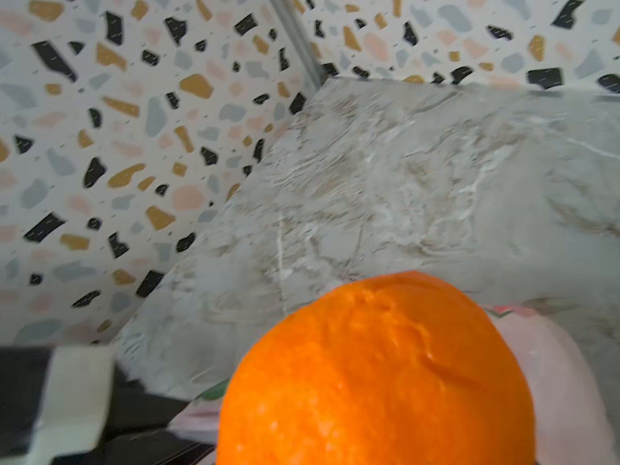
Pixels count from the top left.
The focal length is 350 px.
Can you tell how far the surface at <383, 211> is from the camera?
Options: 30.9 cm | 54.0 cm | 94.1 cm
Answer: 54.0 cm
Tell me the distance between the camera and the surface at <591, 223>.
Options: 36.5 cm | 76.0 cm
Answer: 36.5 cm
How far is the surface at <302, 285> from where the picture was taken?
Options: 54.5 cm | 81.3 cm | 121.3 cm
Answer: 54.5 cm
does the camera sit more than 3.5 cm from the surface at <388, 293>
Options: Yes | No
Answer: Yes
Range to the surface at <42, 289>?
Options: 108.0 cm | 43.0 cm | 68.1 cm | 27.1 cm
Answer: 68.1 cm
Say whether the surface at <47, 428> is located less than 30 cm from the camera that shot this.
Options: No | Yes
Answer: Yes
